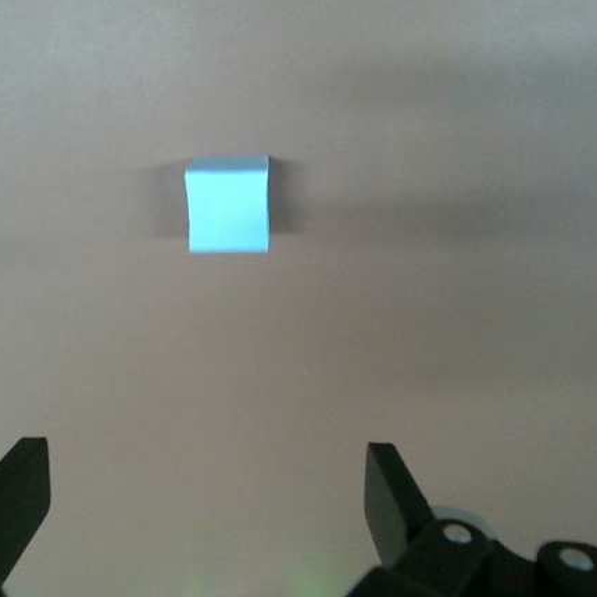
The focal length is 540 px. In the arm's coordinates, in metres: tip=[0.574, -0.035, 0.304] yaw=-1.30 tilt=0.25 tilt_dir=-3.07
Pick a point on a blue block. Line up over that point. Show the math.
Blue block: pixel (226, 188)
Spot straight below the gripper: (244, 242)
Offset right in the image ≈ -0.012 m
Offset up in the image ≈ 0.041 m
Image right, in the arm's axes = (cos(yaw), sin(yaw)) = (cos(-1.30), sin(-1.30)) = (0.267, -0.964)
Image up, in the arm's axes = (-sin(yaw), cos(yaw)) = (0.964, 0.267)
Move = offset right × image right + offset up × image up = -0.012 × (0.267, -0.964) + 0.041 × (0.964, 0.267) = (0.036, 0.023) m
Goal = tip + move = (0.574, -0.035) + (0.036, 0.023) = (0.610, -0.012) m
Distance to move = √(0.036² + 0.023²) = 0.043 m
Already lined up (within 0.02 m)? 0.043 ≥ 0.02, so no
